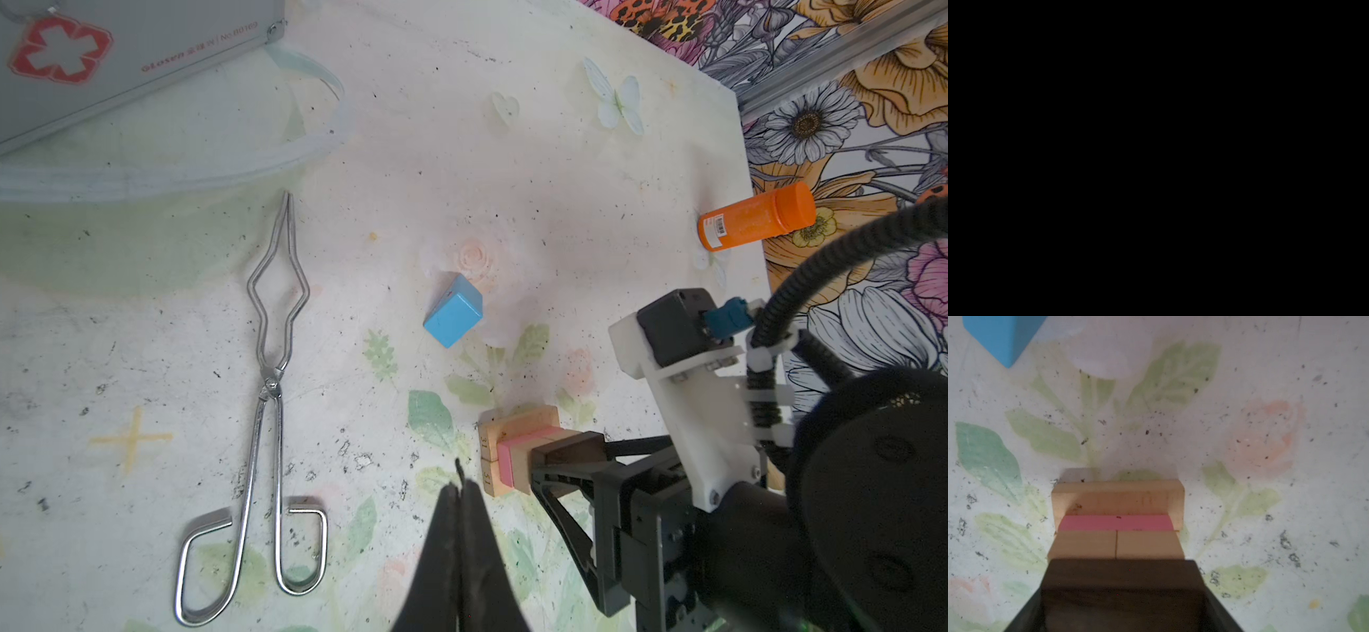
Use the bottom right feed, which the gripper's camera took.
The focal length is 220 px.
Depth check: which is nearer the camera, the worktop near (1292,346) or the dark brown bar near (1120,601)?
The dark brown bar.

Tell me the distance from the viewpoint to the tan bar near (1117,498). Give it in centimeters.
12.2 cm.

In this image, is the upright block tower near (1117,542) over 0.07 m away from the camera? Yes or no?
Yes.

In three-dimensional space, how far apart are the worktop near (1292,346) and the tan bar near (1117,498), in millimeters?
117 mm.

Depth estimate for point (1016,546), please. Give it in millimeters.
138 mm.

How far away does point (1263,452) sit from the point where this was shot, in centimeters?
14.3 cm.

